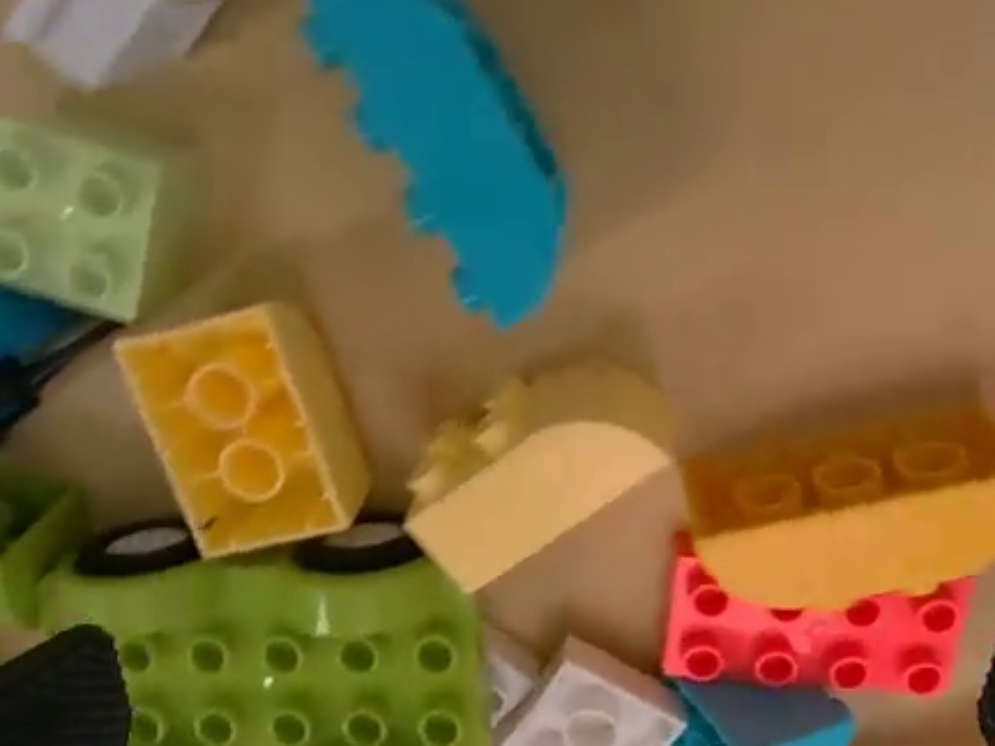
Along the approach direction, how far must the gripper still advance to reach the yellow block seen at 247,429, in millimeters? Approx. 82 mm
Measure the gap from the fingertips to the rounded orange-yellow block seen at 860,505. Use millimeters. Approx. 90 mm
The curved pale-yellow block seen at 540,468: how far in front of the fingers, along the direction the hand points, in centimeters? Approx. 6.7 cm
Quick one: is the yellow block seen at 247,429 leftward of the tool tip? Yes
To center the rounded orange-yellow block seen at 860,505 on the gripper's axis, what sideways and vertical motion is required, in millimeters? 56 mm right, 26 mm down
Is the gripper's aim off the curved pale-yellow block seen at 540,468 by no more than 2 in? Yes
